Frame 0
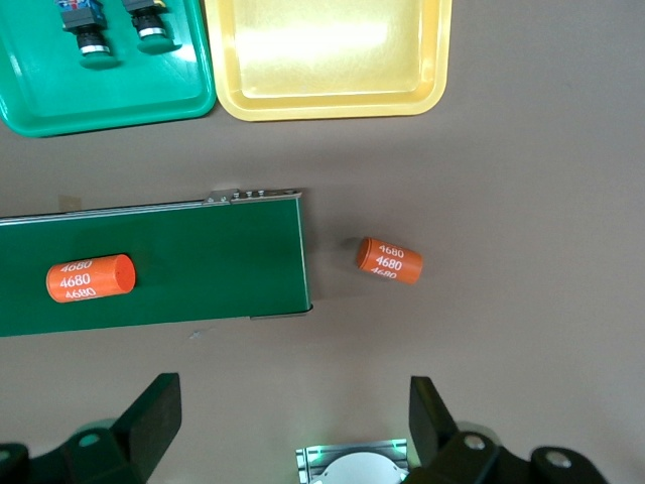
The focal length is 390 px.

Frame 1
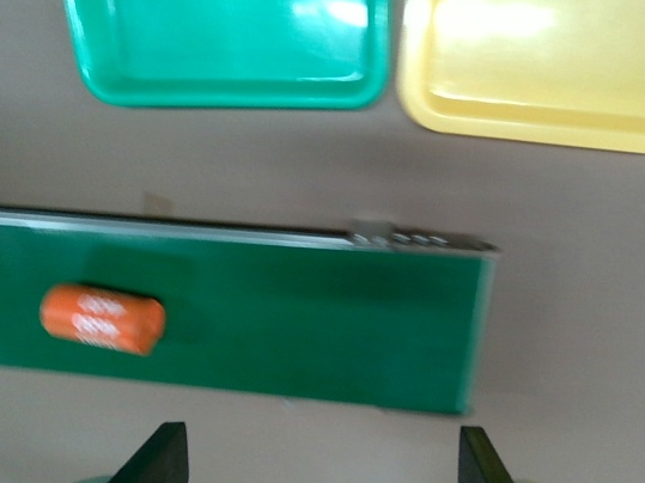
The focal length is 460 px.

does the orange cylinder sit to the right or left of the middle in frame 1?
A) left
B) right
A) left
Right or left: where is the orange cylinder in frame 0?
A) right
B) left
B) left
